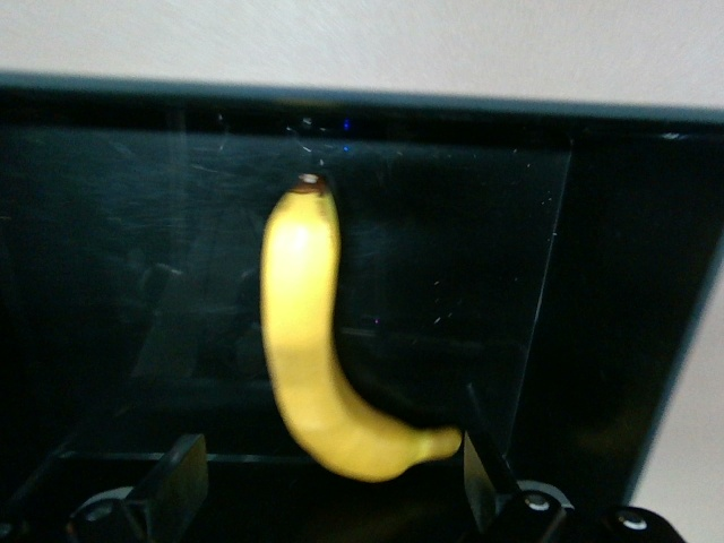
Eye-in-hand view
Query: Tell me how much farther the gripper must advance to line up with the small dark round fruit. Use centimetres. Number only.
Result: Not visible
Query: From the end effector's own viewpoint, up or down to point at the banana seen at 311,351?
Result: up
